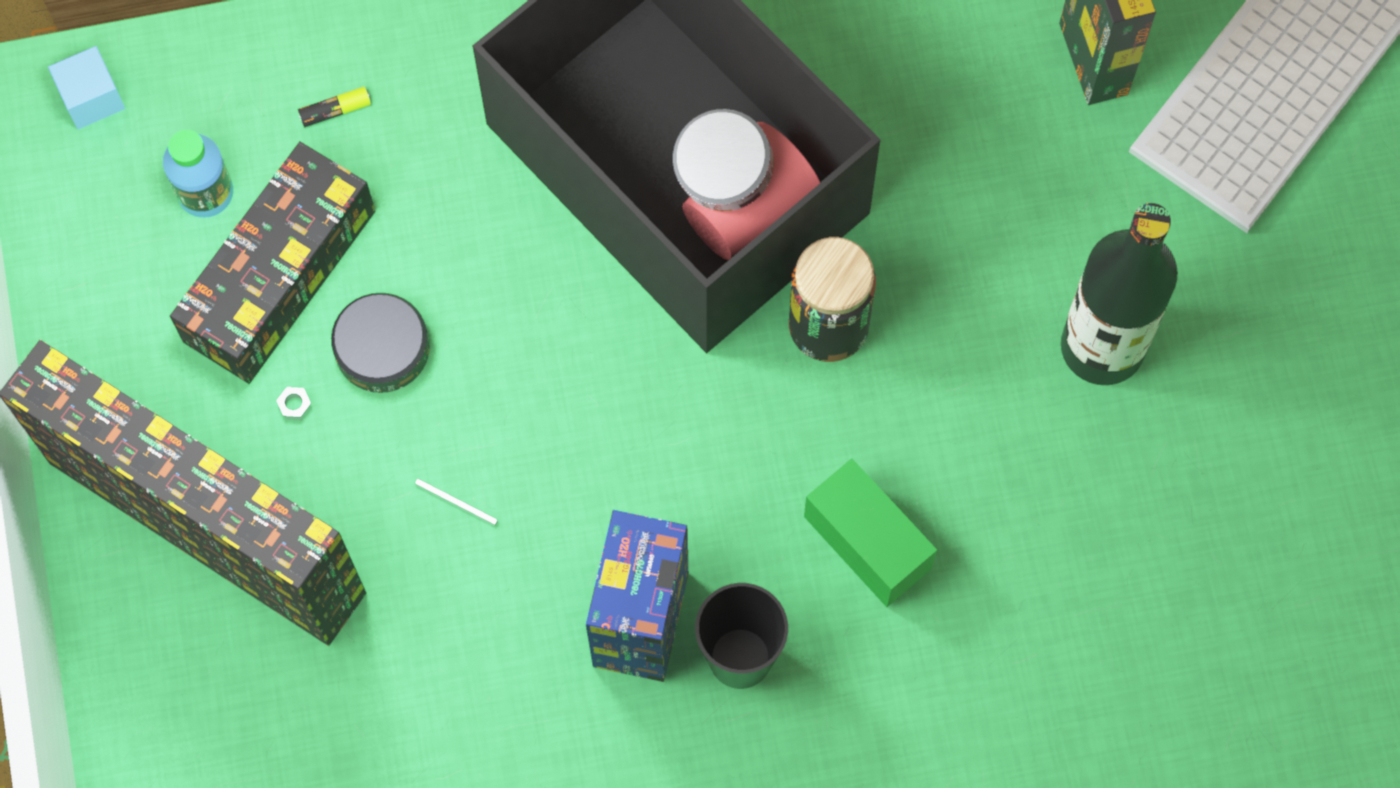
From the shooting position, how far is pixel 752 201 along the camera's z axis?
8.328 feet

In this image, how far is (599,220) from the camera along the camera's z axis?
8.434 feet

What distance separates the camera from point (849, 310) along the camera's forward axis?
8.116 feet

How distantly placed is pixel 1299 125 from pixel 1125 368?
0.975 ft

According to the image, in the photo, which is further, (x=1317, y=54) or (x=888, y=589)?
(x=1317, y=54)

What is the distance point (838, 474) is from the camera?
249.3 cm

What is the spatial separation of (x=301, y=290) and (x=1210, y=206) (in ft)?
2.688

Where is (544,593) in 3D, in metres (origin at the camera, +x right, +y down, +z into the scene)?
(-0.135, 0.173, 2.526)

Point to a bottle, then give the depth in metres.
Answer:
(1121, 299), 2.398 metres

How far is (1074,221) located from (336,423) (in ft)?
2.255

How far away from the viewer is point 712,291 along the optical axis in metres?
2.455

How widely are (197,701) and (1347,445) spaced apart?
1028 mm

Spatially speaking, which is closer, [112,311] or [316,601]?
[316,601]

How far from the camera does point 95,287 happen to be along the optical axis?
261.6 centimetres

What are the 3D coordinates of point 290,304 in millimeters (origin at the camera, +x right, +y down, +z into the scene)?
(-361, -79, 2566)

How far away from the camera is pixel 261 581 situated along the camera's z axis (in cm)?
240.9

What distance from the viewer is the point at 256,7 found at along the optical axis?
8.867ft
